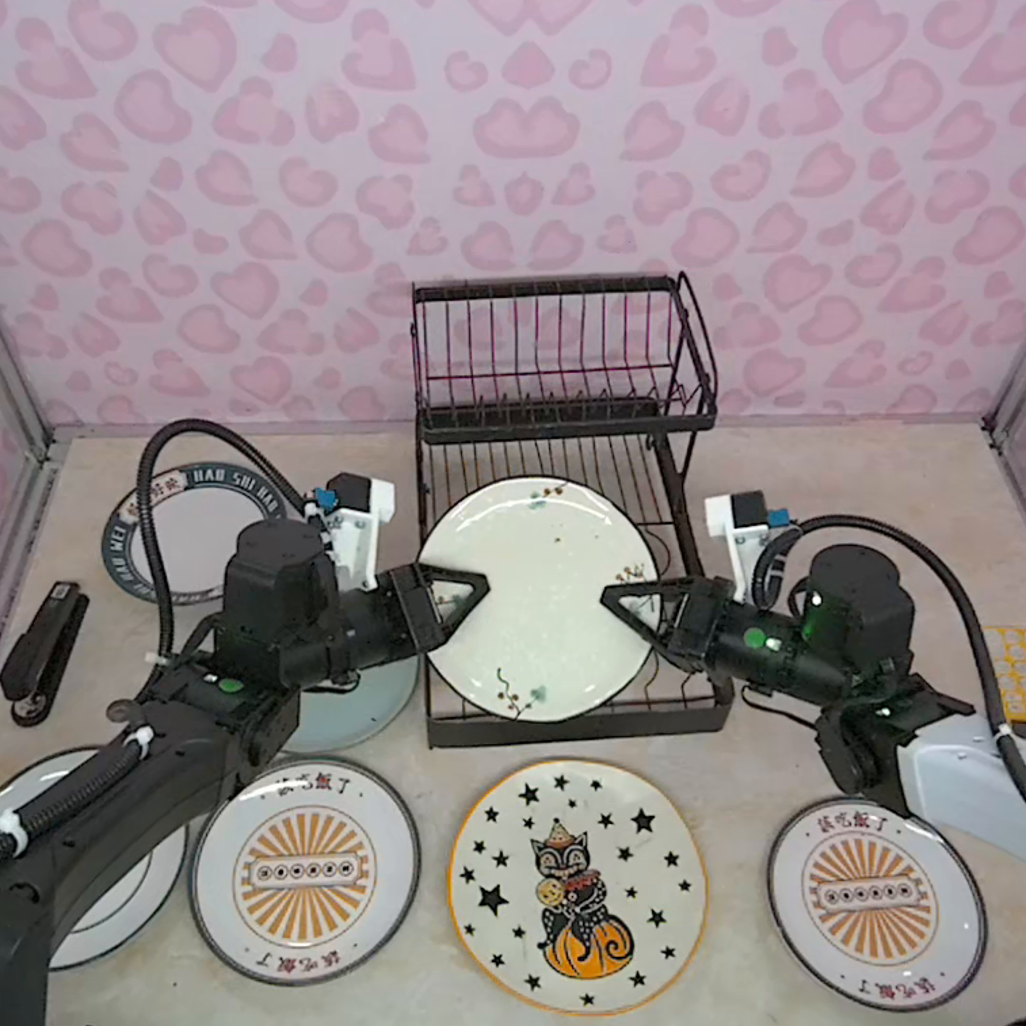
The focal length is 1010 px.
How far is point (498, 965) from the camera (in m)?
0.820
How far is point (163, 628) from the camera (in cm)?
70.9
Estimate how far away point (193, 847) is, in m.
0.879
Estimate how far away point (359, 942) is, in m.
0.841
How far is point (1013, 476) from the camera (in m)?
1.238
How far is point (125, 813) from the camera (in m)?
0.524
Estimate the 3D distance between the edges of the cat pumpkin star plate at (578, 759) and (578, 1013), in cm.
21.1
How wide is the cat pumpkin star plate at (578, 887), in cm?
22.0
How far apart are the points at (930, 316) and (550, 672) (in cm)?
68.0
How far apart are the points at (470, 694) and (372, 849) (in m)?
0.215
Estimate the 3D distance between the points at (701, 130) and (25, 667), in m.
0.832
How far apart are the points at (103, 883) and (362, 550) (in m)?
0.316
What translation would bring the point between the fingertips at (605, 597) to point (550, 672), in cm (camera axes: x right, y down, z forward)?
-4.6, 5.7, -2.5
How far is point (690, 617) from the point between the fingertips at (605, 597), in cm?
7.9
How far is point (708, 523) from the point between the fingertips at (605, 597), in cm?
10.1
